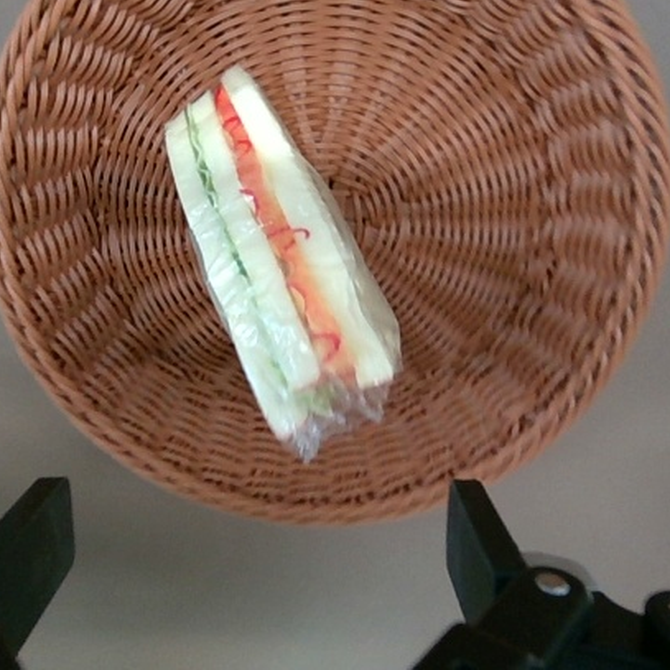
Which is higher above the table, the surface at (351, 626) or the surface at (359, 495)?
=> surface at (359, 495)
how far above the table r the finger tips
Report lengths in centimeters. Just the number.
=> 17.7
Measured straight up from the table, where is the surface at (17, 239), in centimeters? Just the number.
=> 4.7
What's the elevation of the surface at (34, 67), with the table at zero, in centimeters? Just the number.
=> 4.9
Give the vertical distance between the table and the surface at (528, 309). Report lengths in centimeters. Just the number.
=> 2.0
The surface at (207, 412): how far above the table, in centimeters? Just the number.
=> 2.1
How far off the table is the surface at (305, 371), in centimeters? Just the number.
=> 12.0
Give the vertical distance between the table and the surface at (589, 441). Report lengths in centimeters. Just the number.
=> 0.0
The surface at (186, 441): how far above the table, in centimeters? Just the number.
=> 3.7
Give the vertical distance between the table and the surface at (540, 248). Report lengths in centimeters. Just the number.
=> 1.6
